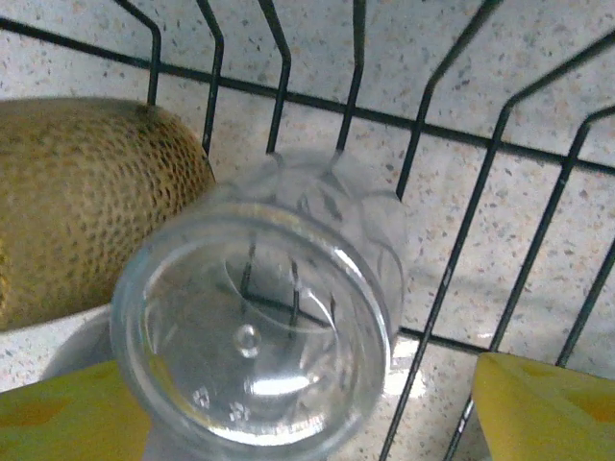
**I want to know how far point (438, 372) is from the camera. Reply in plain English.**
The range from the camera to point (438, 372) is 17.8 centimeters.

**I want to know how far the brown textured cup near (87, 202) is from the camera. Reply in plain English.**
The range from the camera to the brown textured cup near (87, 202) is 9.0 centimeters.

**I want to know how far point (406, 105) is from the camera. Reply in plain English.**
The range from the camera to point (406, 105) is 15.2 centimeters.

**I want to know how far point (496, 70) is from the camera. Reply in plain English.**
The range from the camera to point (496, 70) is 14.4 centimeters.

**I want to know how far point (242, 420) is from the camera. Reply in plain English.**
The range from the camera to point (242, 420) is 8.1 centimeters.

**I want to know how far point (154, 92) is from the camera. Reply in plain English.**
The range from the camera to point (154, 92) is 15.5 centimeters.

